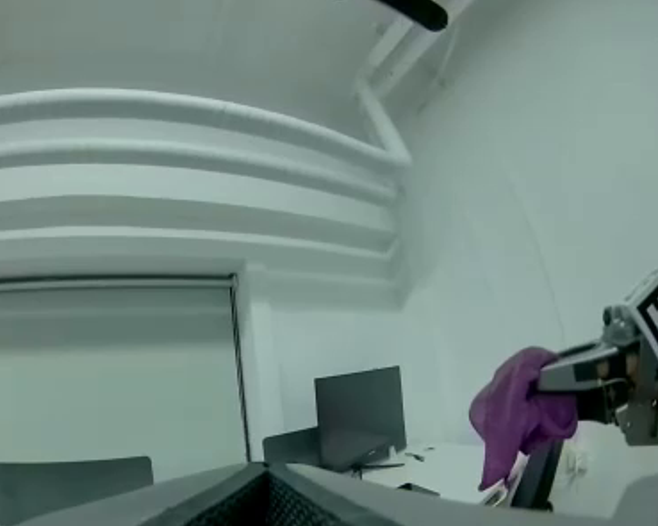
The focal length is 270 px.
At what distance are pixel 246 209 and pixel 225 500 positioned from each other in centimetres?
129.3

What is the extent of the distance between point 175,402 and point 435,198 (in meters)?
1.85

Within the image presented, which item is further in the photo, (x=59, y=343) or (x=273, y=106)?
(x=273, y=106)

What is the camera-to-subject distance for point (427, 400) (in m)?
1.48

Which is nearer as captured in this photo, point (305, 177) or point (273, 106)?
point (305, 177)

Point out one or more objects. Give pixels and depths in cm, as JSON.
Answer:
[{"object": "cloth", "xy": [510, 405], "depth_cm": 24.7}]

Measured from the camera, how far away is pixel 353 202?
67.39 inches

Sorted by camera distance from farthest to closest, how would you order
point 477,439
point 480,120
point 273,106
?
point 273,106
point 480,120
point 477,439

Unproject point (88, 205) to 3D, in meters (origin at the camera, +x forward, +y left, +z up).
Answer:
(0.875, 0.977, 0.306)

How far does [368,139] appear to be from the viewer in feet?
6.71

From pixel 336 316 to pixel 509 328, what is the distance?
89.4 centimetres

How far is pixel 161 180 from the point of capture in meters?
1.05

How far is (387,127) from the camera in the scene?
1.40 metres

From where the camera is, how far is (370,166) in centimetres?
118.1

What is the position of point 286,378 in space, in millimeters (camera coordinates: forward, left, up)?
(1099, 178, -509)

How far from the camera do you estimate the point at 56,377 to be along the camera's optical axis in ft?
2.25

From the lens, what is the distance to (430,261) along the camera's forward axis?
5.545 feet

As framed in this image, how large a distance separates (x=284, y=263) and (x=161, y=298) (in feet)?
2.10
